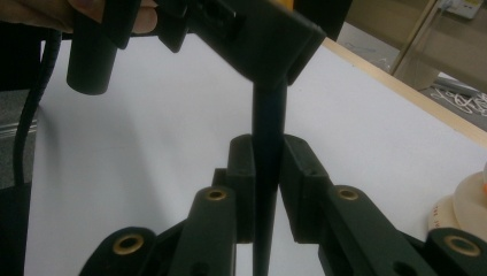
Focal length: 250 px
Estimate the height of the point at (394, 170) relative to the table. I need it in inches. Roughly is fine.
0 inches
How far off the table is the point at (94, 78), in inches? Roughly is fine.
4 inches
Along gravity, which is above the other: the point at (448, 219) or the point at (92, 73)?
The point at (92, 73)
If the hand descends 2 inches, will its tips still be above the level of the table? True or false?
True
